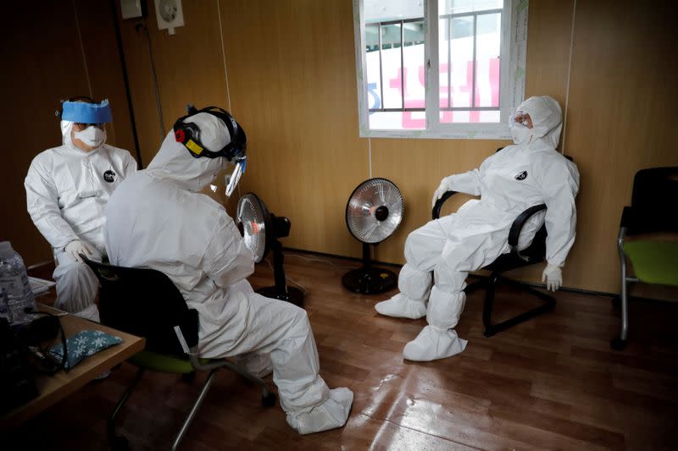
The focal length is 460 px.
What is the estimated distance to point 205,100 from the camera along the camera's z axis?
4266 mm

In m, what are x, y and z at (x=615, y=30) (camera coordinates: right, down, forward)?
(1.54, -1.09, 2.59)

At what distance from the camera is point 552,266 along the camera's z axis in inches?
97.0

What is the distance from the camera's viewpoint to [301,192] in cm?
398

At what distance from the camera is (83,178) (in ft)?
8.61

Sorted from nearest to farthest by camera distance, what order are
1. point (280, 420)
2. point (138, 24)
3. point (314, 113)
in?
point (280, 420), point (314, 113), point (138, 24)

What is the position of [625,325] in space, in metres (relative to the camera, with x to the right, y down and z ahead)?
(1.51, 0.53, 2.44)

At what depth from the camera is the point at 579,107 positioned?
2.77m

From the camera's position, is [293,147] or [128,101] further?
[128,101]

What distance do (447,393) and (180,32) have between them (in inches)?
148

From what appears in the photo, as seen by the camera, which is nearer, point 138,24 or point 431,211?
point 431,211

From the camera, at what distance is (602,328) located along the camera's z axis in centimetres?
265

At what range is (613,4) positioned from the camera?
2.56 meters

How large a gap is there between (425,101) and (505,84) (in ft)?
1.80

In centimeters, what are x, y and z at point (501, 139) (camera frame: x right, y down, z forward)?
(106, -56, 302)

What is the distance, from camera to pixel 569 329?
2662mm

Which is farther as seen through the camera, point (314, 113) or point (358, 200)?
point (314, 113)

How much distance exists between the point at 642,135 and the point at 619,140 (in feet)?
0.37

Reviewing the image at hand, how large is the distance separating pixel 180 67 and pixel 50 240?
7.93ft

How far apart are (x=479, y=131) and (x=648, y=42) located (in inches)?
39.8

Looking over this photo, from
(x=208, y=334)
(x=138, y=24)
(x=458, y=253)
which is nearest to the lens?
(x=208, y=334)

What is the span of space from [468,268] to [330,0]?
2.19m

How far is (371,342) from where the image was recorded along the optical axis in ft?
8.75
